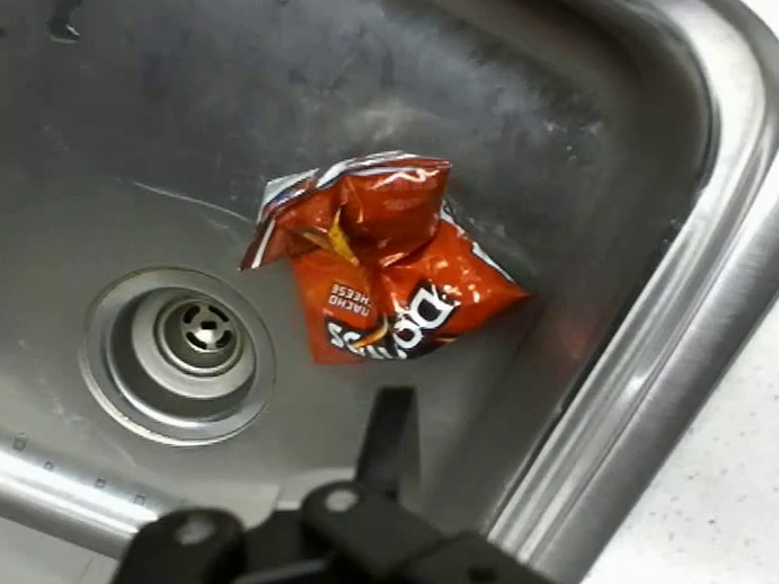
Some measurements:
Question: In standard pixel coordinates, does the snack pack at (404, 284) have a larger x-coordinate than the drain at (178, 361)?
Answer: yes

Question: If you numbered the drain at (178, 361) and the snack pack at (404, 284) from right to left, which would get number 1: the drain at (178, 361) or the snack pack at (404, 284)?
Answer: the snack pack

